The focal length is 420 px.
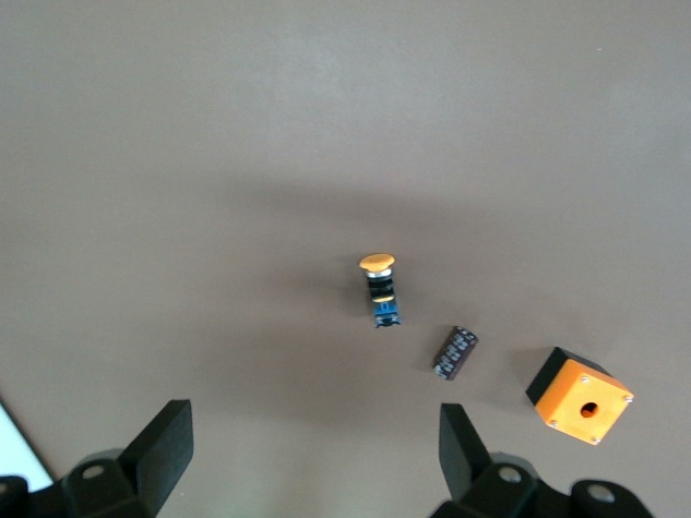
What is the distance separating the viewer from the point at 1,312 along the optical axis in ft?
1.706

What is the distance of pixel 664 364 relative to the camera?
0.533m

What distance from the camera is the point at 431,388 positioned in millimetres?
546

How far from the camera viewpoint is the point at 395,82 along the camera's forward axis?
441mm

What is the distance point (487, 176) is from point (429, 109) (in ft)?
0.320

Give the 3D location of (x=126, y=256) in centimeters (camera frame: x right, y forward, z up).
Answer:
(-25.9, 49.8, 0.3)

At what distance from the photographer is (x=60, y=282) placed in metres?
0.508

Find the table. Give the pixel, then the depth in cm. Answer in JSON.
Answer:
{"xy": [313, 448], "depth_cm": 57.4}

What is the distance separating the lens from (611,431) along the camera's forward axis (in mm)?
562

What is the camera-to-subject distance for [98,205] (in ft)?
1.577

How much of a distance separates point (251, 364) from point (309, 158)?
268 millimetres

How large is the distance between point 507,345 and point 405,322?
0.133m

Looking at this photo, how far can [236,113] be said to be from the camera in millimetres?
451

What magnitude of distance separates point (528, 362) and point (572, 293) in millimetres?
103

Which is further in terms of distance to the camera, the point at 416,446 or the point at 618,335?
the point at 416,446

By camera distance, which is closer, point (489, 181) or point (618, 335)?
point (489, 181)

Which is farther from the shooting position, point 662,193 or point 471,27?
point 662,193

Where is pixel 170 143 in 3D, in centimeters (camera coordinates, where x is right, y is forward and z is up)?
(-19.1, 46.1, 12.6)
